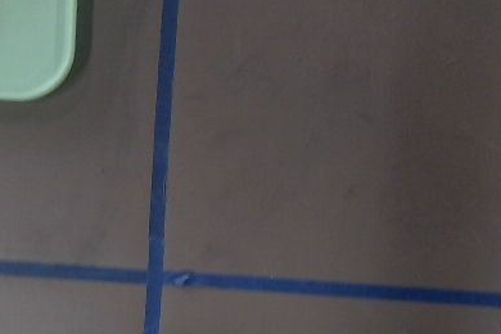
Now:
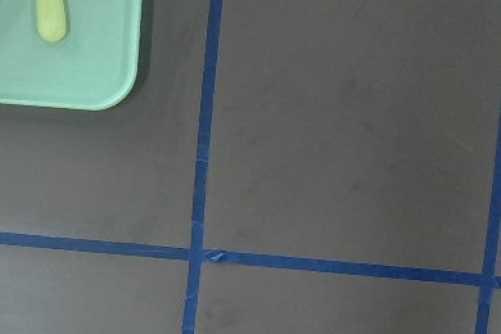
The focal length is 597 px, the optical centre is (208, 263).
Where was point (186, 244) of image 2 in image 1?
[143, 265]
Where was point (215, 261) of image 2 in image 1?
[179, 285]
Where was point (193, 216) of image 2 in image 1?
[150, 230]
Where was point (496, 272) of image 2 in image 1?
out of view
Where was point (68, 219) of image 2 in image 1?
out of view
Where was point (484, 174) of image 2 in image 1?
out of view
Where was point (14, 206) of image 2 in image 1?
out of view
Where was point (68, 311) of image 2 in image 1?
out of view
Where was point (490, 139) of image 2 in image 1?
out of view
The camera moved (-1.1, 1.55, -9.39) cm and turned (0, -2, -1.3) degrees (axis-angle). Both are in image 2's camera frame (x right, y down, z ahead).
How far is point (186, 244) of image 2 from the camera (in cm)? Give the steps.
In image 1: (143, 265)
Lens distortion: small
With the camera's turn undone = (143, 265) rotated by (0, 2, 1.3) degrees = (164, 264)
Shift in x = 164 - 186 = -22 px
Pixels from centre = 164 - 208 = -44 px
Depth = (focal length * move right - pixels from centre * move ahead) / shift = (597 * (-1.1) - (-44) * (-9.39)) / (-22) = (-656.7 - 413.16) / (-22) = -1069.86 / (-22) = 48.6 cm
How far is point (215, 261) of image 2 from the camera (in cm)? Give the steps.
In image 1: (179, 285)
Lens distortion: small
With the camera's turn undone = (179, 285) rotated by (0, 2, 1.3) degrees = (199, 285)
Shift in y = 285 - 261 = 24 px
Pixels from centre = 285 - 263 = 22 px
Depth = (focal length * move down - pixels from centre * move ahead) / shift = (597 * 1.55 - 22 * (-9.39)) / 24 = (925.35 - (-206.58)) / 24 = 1131.93 / 24 = 47.2 cm
